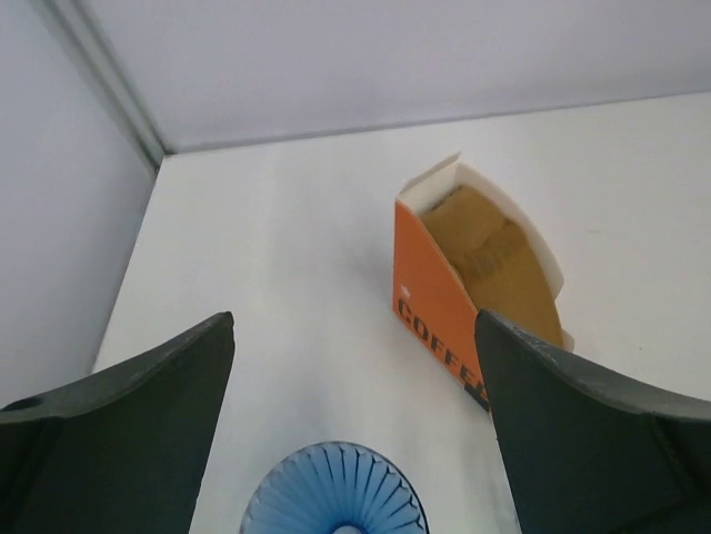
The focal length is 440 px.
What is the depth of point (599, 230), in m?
0.391
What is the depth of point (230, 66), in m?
0.445
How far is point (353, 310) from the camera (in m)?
0.371
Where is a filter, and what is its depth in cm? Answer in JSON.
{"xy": [337, 486], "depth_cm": 24.7}
